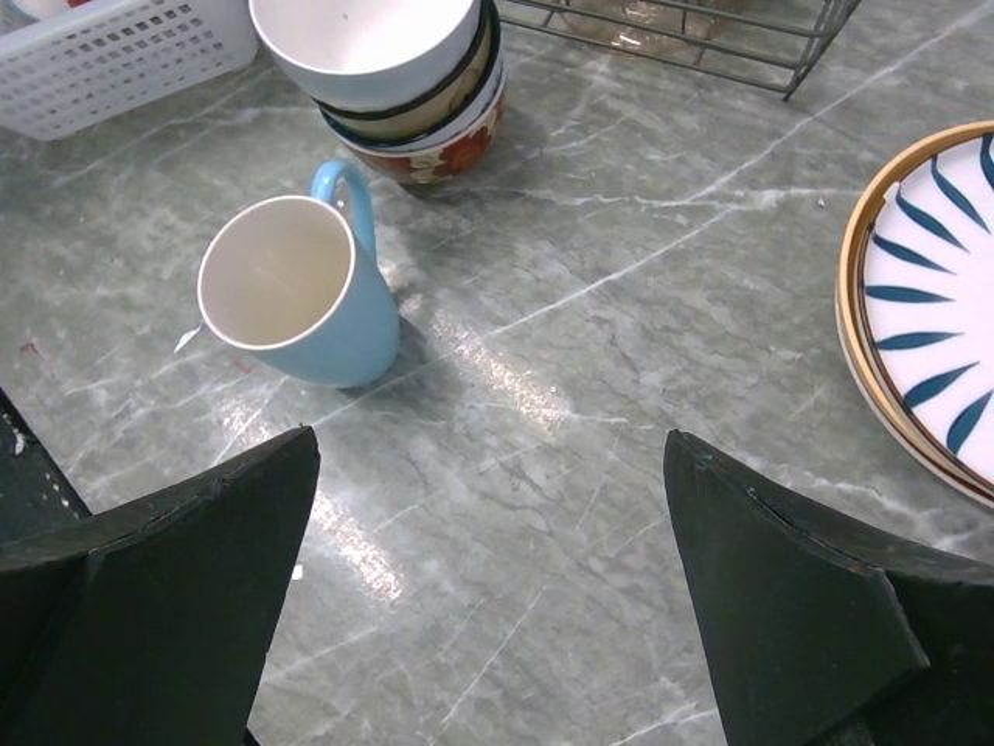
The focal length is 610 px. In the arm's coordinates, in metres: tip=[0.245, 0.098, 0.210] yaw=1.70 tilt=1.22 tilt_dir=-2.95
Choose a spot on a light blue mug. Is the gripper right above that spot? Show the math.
Light blue mug: pixel (291, 286)
Going straight down, the gripper lands at: (559, 523)
Gap right in the picture ≈ -0.145 m
Gap up in the picture ≈ 0.127 m
Picture right, in the arm's axes = (cos(yaw), sin(yaw)) = (cos(1.70), sin(1.70)) = (-0.129, 0.992)
Picture up, in the arm's axes = (-sin(yaw), cos(yaw)) = (-0.992, -0.129)
Move = gap right × picture right + gap up × picture up = -0.145 × (-0.129, 0.992) + 0.127 × (-0.992, -0.129) = (-0.107, -0.160) m
Target = tip + move = (0.245, 0.098) + (-0.107, -0.160) = (0.138, -0.062) m
Distance to move = √((-0.107)² + (-0.160)²) = 0.192 m
Lined up (within 0.02 m)? 0.192 ≥ 0.02, so no
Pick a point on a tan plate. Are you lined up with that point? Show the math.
Tan plate: pixel (872, 376)
Going straight down, the gripper lands at: (559, 523)
Gap right in the picture ≈ 0.151 m
Gap up in the picture ≈ 0.059 m
Picture right, in the arm's axes = (cos(yaw), sin(yaw)) = (cos(1.70), sin(1.70)) = (-0.129, 0.992)
Picture up, in the arm's axes = (-sin(yaw), cos(yaw)) = (-0.992, -0.129)
Move = gap right × picture right + gap up × picture up = 0.151 × (-0.129, 0.992) + 0.059 × (-0.992, -0.129) = (-0.078, 0.142) m
Target = tip + move = (0.245, 0.098) + (-0.078, 0.142) = (0.167, 0.240) m
Distance to move = √((-0.078)² + 0.142²) = 0.162 m
Lined up (within 0.02 m)? 0.162 ≥ 0.02, so no
